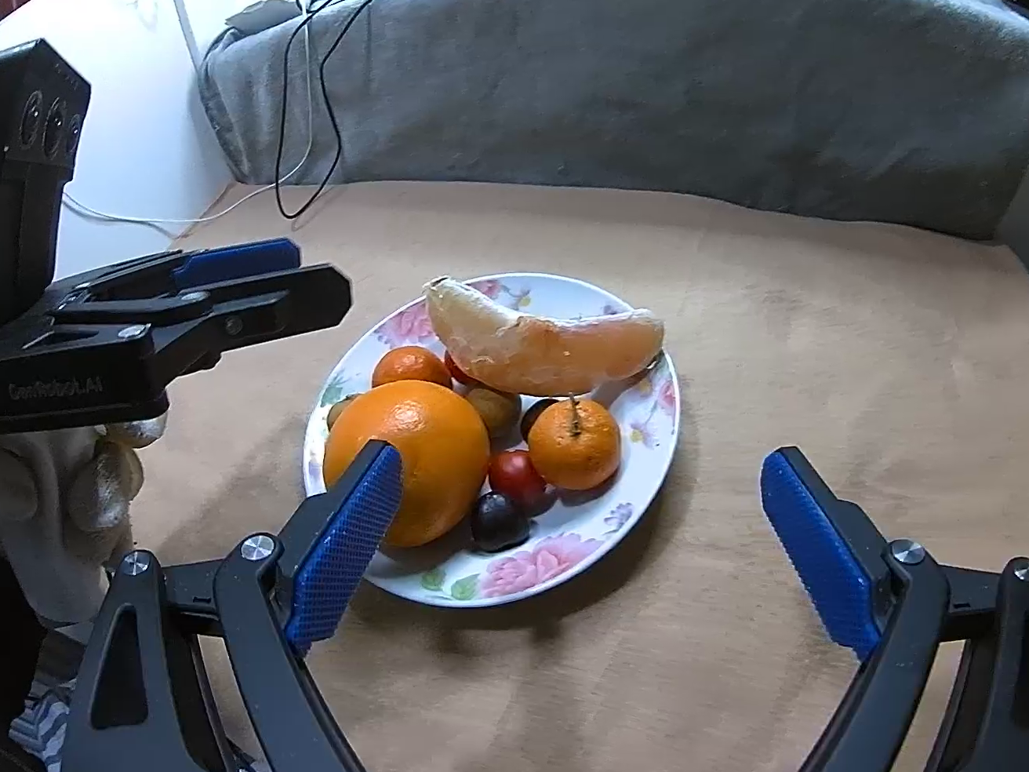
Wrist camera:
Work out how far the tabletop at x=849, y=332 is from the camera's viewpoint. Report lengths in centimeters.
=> about 24.6 cm
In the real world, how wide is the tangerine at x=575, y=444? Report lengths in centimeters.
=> about 3.7 cm
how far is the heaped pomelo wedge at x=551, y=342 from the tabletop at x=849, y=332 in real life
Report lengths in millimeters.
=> about 170 mm
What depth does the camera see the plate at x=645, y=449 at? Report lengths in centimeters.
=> about 18.8 cm
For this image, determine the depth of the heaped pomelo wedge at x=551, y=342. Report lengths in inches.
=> about 8.1 in
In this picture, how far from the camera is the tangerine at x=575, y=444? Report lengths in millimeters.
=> about 175 mm
